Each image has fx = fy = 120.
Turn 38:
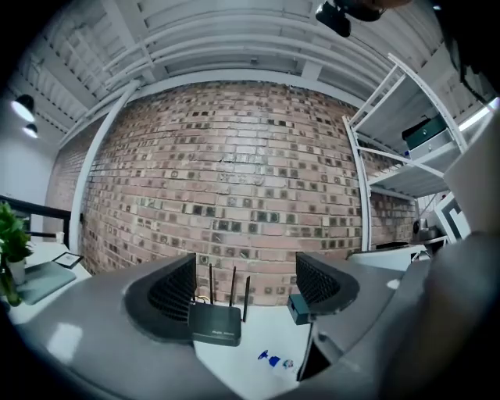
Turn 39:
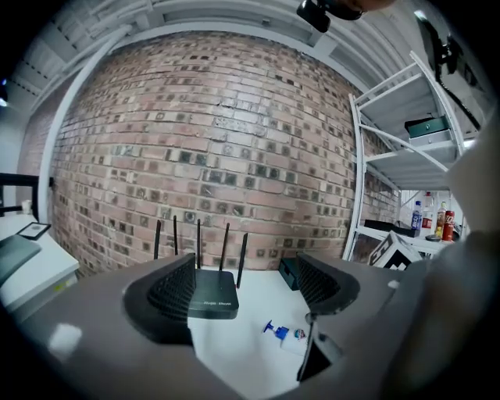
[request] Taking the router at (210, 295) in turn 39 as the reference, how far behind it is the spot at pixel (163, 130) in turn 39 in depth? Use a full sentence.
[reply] The spot at pixel (163, 130) in turn 39 is farther from the camera than the router at (210, 295) in turn 39 by 153mm.
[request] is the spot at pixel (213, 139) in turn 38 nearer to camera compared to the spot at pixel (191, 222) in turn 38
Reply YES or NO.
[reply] NO
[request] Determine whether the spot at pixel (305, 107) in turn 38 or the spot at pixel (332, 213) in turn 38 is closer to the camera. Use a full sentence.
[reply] Of the two, the spot at pixel (305, 107) in turn 38 and the spot at pixel (332, 213) in turn 38, the one nearest the camera is the spot at pixel (332, 213) in turn 38.
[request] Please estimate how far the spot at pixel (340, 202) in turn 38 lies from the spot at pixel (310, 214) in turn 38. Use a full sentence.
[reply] Measured in 3D, the distance from the spot at pixel (340, 202) in turn 38 to the spot at pixel (310, 214) in turn 38 is 215mm.
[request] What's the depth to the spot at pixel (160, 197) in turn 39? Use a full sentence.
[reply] The camera is separated from the spot at pixel (160, 197) in turn 39 by 420mm.
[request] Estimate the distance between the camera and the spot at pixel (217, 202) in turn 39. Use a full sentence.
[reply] The depth of the spot at pixel (217, 202) in turn 39 is 464mm.
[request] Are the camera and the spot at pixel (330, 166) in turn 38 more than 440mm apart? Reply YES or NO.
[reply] YES
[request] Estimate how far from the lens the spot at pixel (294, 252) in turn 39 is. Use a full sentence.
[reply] The spot at pixel (294, 252) in turn 39 appears at a camera distance of 530mm.
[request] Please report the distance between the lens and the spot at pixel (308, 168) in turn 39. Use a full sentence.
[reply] The estimated depth of the spot at pixel (308, 168) in turn 39 from the camera is 536mm.
